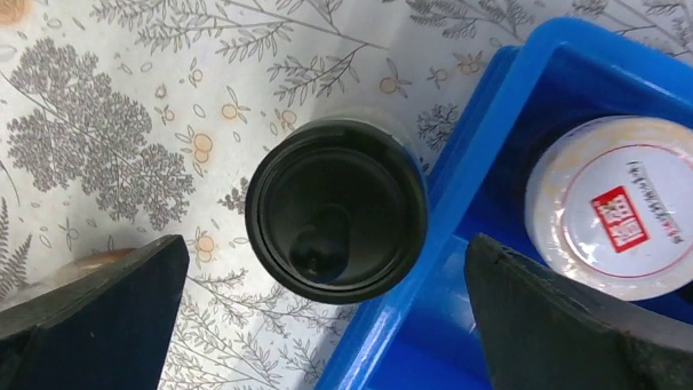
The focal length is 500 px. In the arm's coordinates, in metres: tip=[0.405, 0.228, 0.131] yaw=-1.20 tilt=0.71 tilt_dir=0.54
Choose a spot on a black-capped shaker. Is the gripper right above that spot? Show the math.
Black-capped shaker: at (336, 211)
Spot straight below the gripper: (323, 240)
Error right in the image ≈ 0.003 m
Error up in the image ≈ 0.007 m
Image right, in the arm's axes = (cos(yaw), sin(yaw)) = (cos(-1.20), sin(-1.20)) = (0.362, -0.932)
Image up, in the arm's axes = (-sin(yaw), cos(yaw)) = (0.932, 0.362)
Move = error right * image right + error up * image up = 0.003 * (0.362, -0.932) + 0.007 * (0.932, 0.362) = (0.008, 0.000) m
Goal = tip + move = (0.405, 0.228) + (0.008, 0.000) = (0.413, 0.228) m
Distance to move = sqrt(0.008^2 + 0.000^2) = 0.008 m
Lined up (within 0.02 m)? 0.008 < 0.02, so yes
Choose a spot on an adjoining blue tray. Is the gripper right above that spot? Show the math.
Adjoining blue tray: at (483, 134)
Spot straight below the gripper: (323, 240)
Error right in the image ≈ 0.051 m
Error up in the image ≈ 0.029 m
Image right, in the arm's axes = (cos(yaw), sin(yaw)) = (cos(-1.20), sin(-1.20)) = (0.362, -0.932)
Image up, in the arm's axes = (-sin(yaw), cos(yaw)) = (0.932, 0.362)
Move = error right * image right + error up * image up = 0.051 * (0.362, -0.932) + 0.029 * (0.932, 0.362) = (0.045, -0.037) m
Goal = tip + move = (0.405, 0.228) + (0.045, -0.037) = (0.450, 0.191) m
Distance to move = sqrt(0.045^2 + (-0.037)^2) = 0.058 m
Lined up (within 0.02 m)? 0.058 >= 0.02, so no
